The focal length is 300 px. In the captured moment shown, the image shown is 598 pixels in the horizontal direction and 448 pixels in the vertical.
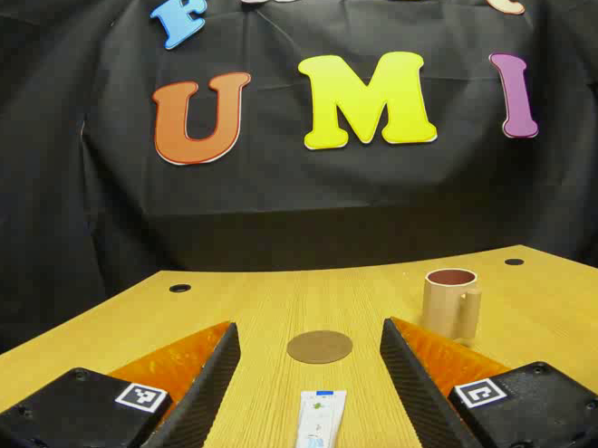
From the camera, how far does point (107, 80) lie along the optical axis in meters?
0.623

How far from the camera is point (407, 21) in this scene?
2.071ft

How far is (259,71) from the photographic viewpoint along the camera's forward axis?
0.675 m

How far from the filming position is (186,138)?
690 millimetres

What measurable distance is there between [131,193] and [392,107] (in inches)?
28.64

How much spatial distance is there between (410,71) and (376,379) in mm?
794

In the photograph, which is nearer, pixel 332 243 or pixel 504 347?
pixel 504 347

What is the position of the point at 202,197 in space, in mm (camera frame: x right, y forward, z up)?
(-244, 699, 72)

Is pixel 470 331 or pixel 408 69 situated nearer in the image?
pixel 470 331

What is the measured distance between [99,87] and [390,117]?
2.794ft

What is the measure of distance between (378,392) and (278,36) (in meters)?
0.922

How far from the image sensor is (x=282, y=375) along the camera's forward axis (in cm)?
31.5

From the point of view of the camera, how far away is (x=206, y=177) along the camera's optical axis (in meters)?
0.696

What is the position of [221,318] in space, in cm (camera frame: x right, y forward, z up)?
(-13.8, 48.0, -19.2)

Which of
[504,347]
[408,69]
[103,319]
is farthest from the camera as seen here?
[408,69]

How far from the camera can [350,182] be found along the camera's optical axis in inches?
26.86

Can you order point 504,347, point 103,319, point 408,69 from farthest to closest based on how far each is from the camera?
point 408,69, point 103,319, point 504,347

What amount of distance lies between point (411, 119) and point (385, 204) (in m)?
0.262

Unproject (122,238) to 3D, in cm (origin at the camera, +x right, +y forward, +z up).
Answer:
(-48.5, 69.2, -5.3)

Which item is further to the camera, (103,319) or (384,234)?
(384,234)

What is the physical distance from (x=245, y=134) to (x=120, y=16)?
767 mm

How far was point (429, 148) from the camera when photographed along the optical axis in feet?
2.172

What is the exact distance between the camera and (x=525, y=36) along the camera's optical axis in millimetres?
539
